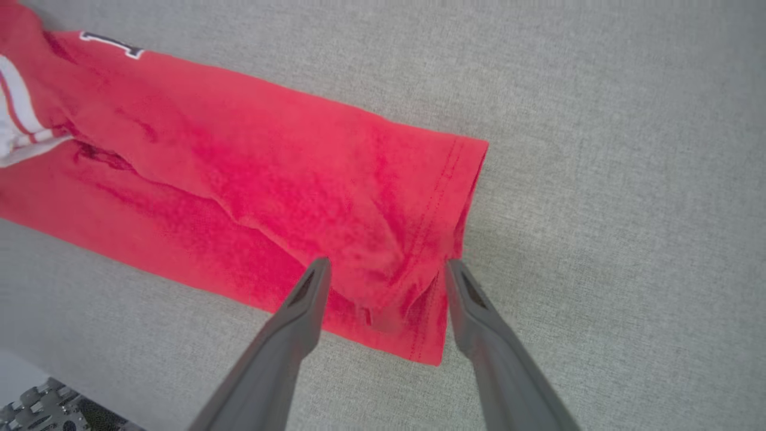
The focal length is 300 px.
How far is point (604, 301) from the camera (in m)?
0.169
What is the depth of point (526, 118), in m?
0.188
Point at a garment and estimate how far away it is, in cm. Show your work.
Pixel: (208, 174)
Edge pixels: (189, 285), (251, 77)
Span in the image = √((251 - 189)² + (285 - 77)²) = 217 px
Actual span ≈ 13.5 cm
Distance from the camera = focal length · actual span / span in the image = 300 · 13.5 / 217 = 18.7 cm
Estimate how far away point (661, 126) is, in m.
0.184
